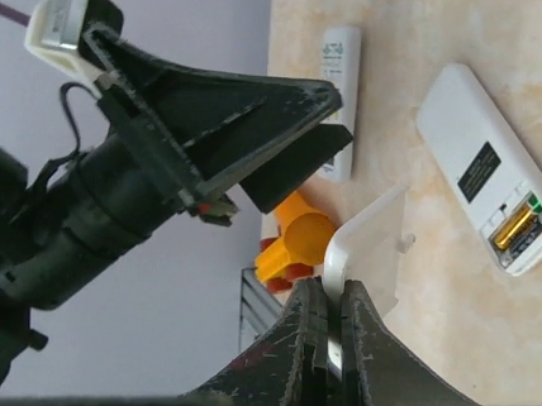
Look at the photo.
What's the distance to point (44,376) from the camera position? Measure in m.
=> 0.728 m from the camera.
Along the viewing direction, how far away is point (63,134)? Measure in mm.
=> 671 mm.
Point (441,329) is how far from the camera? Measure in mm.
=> Somewhere near 372 mm.
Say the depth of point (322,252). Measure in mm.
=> I'd say 502 mm.
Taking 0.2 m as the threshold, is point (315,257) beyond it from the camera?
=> yes
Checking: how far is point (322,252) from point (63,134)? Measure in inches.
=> Estimated: 13.9 in.
